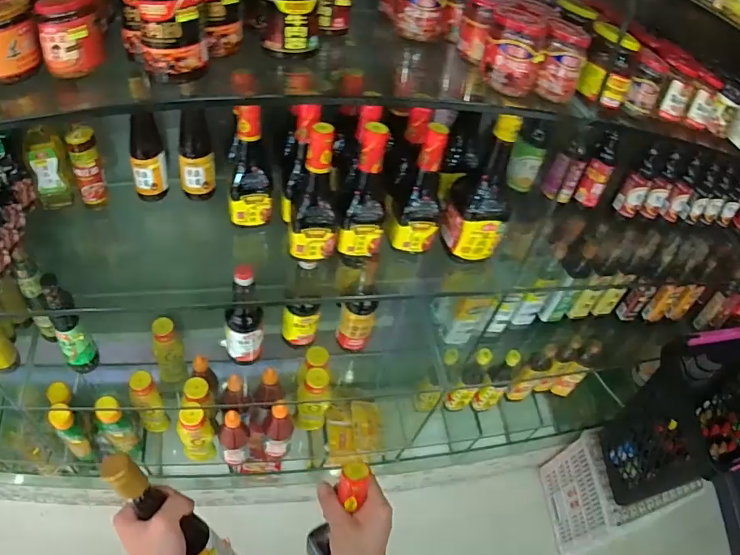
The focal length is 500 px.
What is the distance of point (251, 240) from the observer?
787 mm

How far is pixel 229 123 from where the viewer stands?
74.3 cm

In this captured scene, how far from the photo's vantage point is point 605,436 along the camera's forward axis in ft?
4.701

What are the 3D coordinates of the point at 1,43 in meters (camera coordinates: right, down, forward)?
(-0.365, -0.258, 0.373)

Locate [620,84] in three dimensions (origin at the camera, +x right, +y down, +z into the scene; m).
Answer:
(0.334, -0.237, 0.545)

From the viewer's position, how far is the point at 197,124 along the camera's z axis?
27.77 inches

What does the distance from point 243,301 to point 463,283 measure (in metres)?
0.411

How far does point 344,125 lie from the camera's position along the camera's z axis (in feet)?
2.520

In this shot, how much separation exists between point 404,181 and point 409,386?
0.713 m

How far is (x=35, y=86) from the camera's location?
1.495 ft

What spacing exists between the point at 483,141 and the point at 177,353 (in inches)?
33.16

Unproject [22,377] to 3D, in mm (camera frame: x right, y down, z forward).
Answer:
(-670, 200, 789)

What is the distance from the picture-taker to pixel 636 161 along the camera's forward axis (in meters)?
0.905

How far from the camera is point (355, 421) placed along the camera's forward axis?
139.3cm

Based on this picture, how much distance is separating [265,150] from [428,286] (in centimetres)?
38.8

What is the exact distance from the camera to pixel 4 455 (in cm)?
104.7

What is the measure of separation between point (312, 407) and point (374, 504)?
2.240 feet
